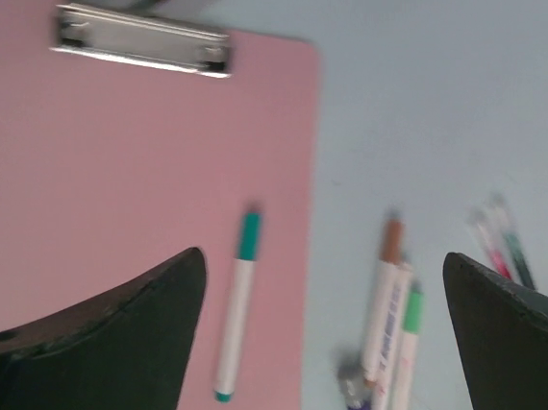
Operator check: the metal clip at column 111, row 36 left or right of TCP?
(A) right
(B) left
B

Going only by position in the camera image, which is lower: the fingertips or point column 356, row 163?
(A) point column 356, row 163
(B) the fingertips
B

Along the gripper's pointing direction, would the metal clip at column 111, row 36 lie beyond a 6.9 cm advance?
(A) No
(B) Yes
B

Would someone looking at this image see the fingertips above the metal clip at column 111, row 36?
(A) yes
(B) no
B

